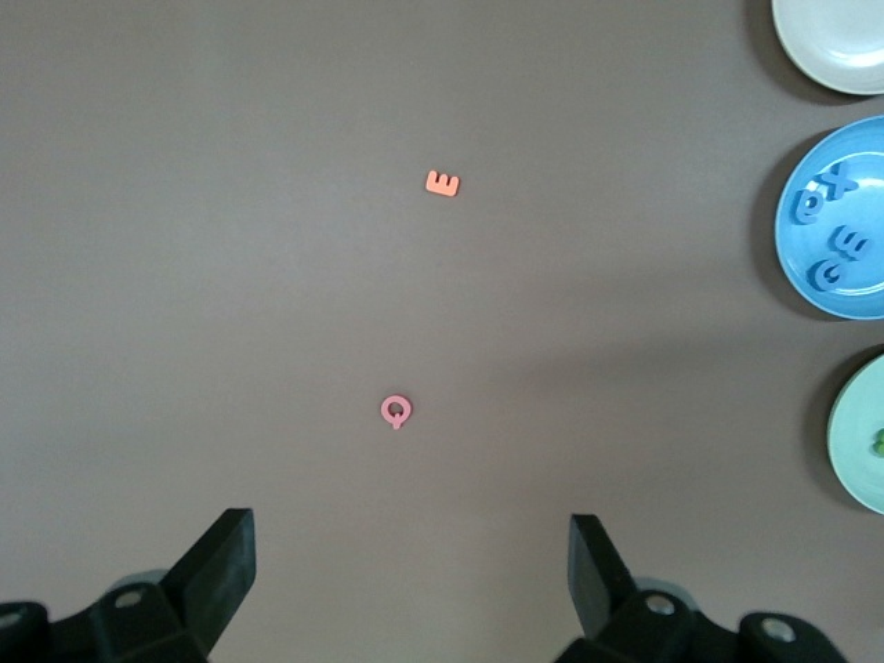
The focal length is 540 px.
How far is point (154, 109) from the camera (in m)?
0.562
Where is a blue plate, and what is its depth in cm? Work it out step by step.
Position in the image: (830, 210)
Endpoints: (829, 136), (829, 312)
Apparent size = 312 - 136 = 176 px
True size ≈ 17.4 cm
Depth = focal length · true size / apparent size = 540 · 17.4 / 176 = 53.4 cm
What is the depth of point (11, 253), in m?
0.594
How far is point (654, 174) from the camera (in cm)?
55.1
